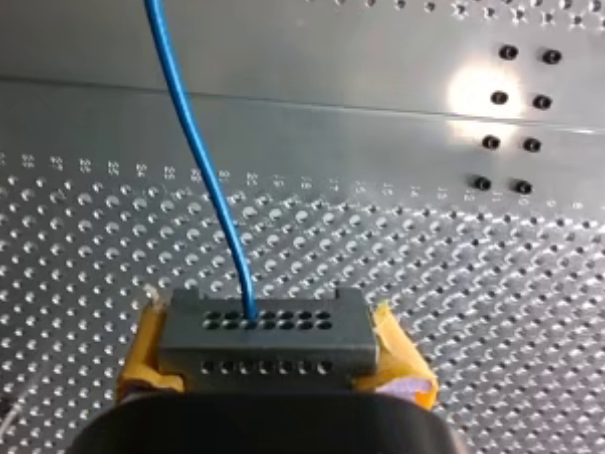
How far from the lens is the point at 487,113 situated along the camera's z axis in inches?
17.22

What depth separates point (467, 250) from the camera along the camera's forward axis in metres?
0.466

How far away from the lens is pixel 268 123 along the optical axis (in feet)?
1.399

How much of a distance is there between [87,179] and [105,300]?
3.72 inches

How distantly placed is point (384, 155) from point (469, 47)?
0.090 meters

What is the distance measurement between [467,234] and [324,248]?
0.106 meters

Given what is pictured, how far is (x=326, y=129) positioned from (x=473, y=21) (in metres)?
0.119

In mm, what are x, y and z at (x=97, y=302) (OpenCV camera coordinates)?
(-157, 58, 454)

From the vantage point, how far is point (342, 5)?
16.09 inches

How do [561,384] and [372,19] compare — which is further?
[561,384]

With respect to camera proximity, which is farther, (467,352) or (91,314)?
(467,352)

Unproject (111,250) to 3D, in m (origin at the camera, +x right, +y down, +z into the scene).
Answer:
(-0.143, 0.017, 0.445)

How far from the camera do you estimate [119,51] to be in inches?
15.92

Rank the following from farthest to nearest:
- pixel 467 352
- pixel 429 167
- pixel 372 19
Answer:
pixel 467 352 → pixel 429 167 → pixel 372 19

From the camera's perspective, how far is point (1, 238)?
1.423 ft

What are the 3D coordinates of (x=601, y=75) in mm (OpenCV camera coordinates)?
(205, -104, 436)

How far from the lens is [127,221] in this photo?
0.438m

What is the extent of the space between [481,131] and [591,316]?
0.176 m

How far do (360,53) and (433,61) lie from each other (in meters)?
0.050

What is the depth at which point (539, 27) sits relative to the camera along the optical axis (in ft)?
1.389

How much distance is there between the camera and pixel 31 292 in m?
0.447

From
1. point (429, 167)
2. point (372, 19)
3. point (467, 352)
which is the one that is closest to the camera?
point (372, 19)

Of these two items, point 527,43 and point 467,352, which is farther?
point 467,352
